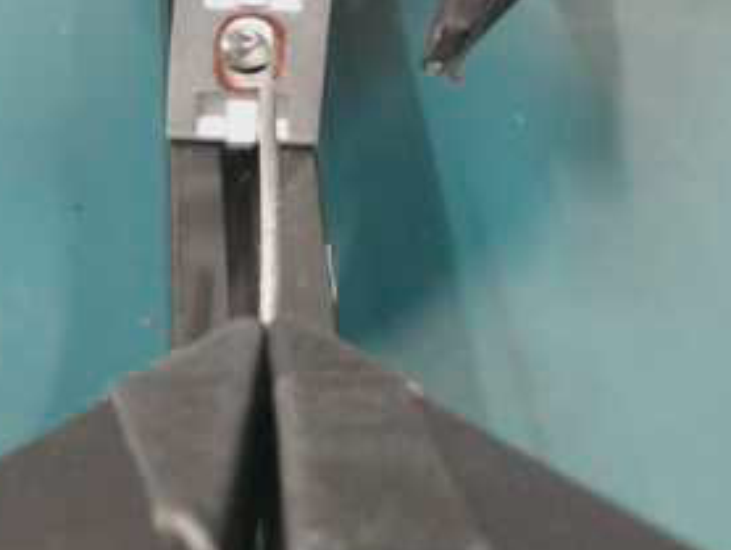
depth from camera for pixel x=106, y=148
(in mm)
Roughly 274 millimetres
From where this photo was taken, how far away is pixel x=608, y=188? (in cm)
Roughly 28.3 centimetres
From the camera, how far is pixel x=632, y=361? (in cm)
Roughly 25.3 centimetres
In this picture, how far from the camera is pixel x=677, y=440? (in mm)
Roughly 241 millimetres
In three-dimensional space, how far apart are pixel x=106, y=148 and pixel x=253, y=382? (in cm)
Roughly 14.3 centimetres
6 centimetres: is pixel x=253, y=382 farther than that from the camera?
Yes
